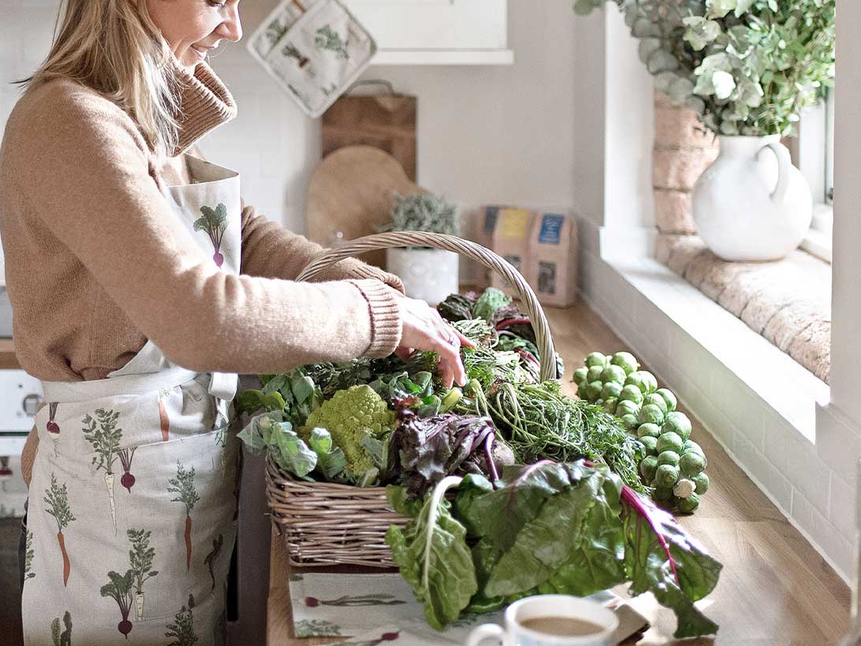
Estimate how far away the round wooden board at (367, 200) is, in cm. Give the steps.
Edge pixels: (307, 188), (420, 188)
True size ≈ 26.5 cm
Size in pixels = 420 - 307 = 113 px
Focal length ≈ 1480 px
Distance = focal length * true size / size in pixels = 1480 * 26.5 / 113 = 347.1 cm
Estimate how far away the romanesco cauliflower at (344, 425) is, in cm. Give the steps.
Edge pixels: (311, 413), (372, 469)
True size ≈ 9.1 cm
Size in pixels = sqrt((372 - 311)^2 + (469 - 413)^2) = 83 px
Distance = focal length * true size / size in pixels = 1480 * 9.1 / 83 = 162.3 cm
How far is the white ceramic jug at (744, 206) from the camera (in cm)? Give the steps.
Edge pixels: (752, 136), (752, 262)
True size ≈ 22.5 cm
Size in pixels = 262 - 136 = 126 px
Distance = focal length * true size / size in pixels = 1480 * 22.5 / 126 = 264.3 cm
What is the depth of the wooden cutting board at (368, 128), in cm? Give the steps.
Edge pixels: (321, 136), (416, 136)
True size ≈ 22.5 cm
Size in pixels = 416 - 321 = 95 px
Distance = focal length * true size / size in pixels = 1480 * 22.5 / 95 = 350.5 cm
